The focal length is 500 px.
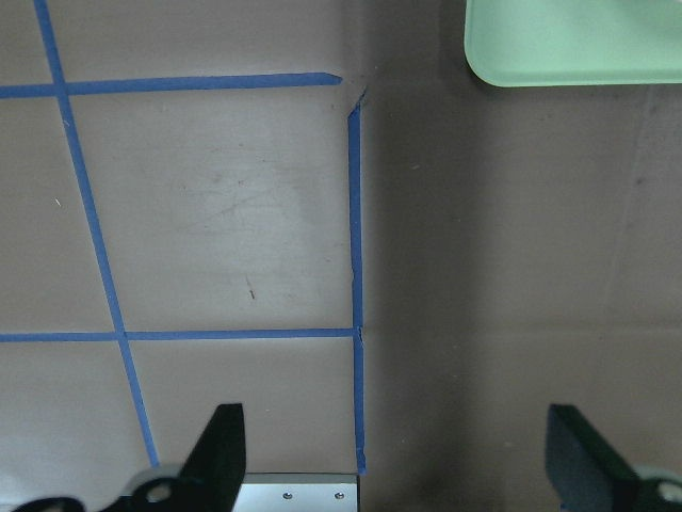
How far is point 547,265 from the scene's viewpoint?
0.46 m

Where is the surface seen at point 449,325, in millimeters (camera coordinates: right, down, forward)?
(96, 69, 482)

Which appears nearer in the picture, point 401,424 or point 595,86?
point 595,86

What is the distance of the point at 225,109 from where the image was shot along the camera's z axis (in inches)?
15.89

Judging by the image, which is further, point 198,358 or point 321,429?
point 321,429

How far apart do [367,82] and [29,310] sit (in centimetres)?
39.1

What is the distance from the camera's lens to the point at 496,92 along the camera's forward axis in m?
0.40

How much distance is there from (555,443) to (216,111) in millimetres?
357

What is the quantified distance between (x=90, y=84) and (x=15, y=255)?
0.18 m

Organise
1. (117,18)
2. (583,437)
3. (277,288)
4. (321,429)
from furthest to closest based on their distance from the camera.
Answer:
(321,429) → (277,288) → (117,18) → (583,437)

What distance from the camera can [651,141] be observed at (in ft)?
1.35

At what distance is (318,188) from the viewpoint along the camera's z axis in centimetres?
43.0

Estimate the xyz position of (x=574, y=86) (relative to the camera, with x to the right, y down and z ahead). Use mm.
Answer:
(178, -132, 393)

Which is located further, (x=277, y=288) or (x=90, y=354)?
(x=90, y=354)

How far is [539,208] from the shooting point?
0.43m

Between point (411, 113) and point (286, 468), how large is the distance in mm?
408

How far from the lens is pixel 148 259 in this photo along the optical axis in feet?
1.51

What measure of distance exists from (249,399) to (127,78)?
0.33 m

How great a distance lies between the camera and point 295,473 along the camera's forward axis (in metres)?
0.56

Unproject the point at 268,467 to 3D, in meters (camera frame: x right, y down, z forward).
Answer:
(-0.092, 0.241, 0.563)

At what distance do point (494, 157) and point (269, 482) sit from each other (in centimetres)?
42.1

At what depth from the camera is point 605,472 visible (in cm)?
10.6

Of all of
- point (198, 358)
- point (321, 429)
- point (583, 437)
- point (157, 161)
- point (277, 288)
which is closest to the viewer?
point (583, 437)
